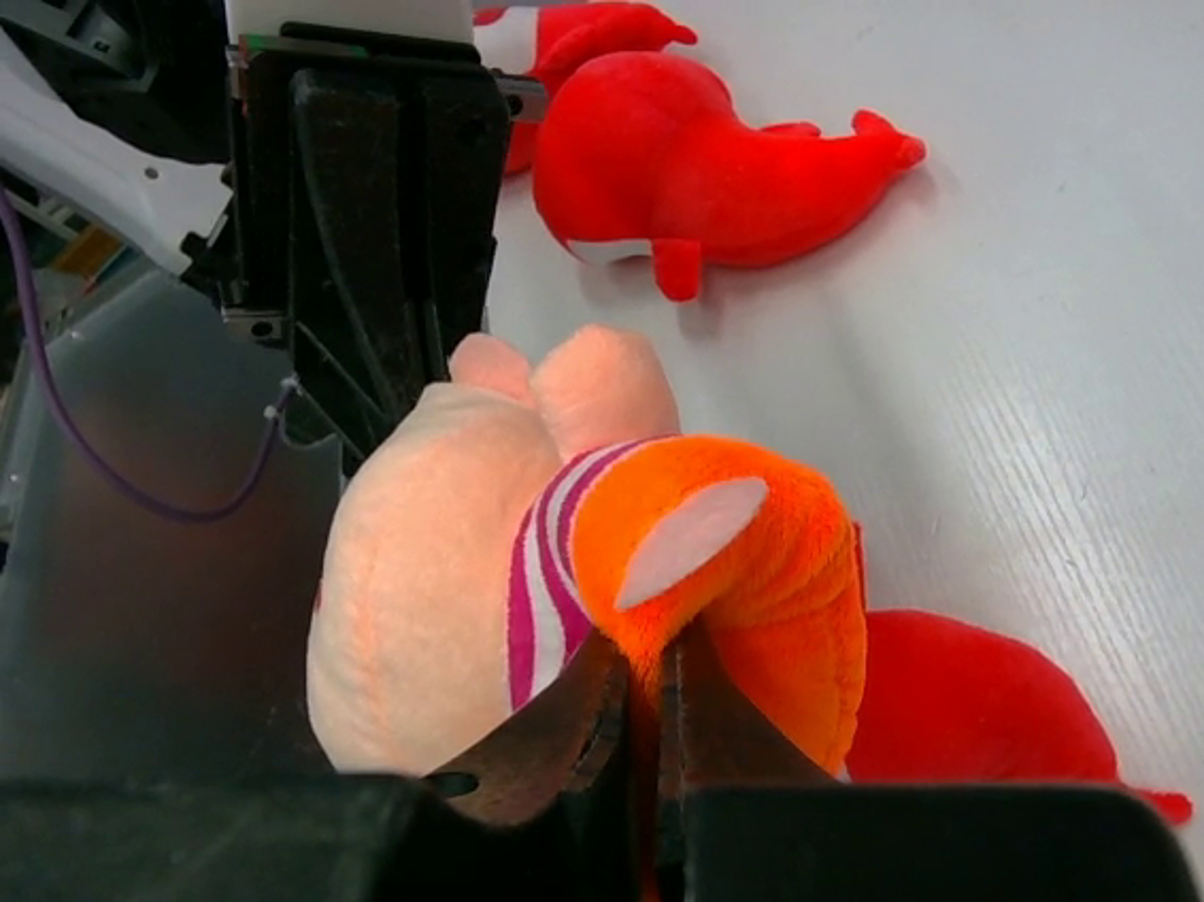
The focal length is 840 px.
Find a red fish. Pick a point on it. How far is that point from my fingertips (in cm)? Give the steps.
Where the fingertips would meet: at (655, 625), depth ≈ 14.9 cm
Red fish: at (649, 169), depth ≈ 43.8 cm
Forward = object depth − fingertip depth = 43.8 − 14.9 = 28.9 cm
Right of the fingertips ≈ -1.3 cm
Down from the fingertips ≈ -20.1 cm
Total distance = √(forward² + right² + down²) = √(28.9² + (-1.3)² + (-20.1)²) = 35.2 cm
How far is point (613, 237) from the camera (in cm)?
46.8
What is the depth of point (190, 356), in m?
0.74
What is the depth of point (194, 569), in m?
0.62
